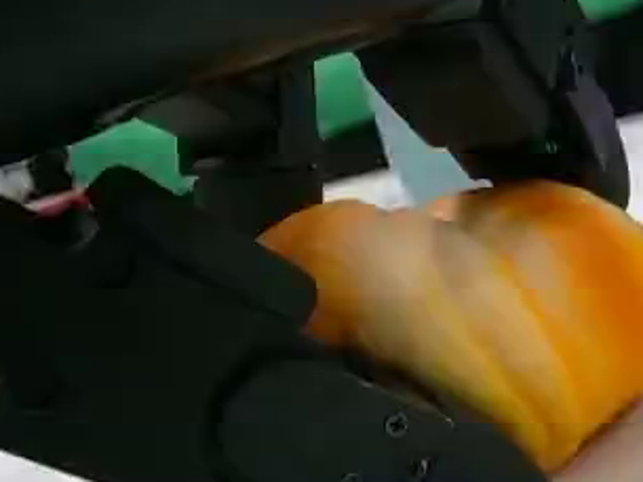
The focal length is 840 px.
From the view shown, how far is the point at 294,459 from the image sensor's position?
0.105 metres

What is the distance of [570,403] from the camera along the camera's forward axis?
0.134m

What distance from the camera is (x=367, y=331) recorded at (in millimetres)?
129

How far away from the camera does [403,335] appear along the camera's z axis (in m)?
0.128

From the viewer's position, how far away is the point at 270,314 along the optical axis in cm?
10.1

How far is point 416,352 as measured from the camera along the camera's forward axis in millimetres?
128

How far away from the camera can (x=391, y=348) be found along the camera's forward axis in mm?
128

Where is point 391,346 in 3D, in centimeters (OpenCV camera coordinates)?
(1.1, 1.6, 12.8)

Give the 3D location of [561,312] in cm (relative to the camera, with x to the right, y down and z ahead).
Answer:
(4.0, 1.2, 13.6)

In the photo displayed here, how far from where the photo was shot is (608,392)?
140 mm

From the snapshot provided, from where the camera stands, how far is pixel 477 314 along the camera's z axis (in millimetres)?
131
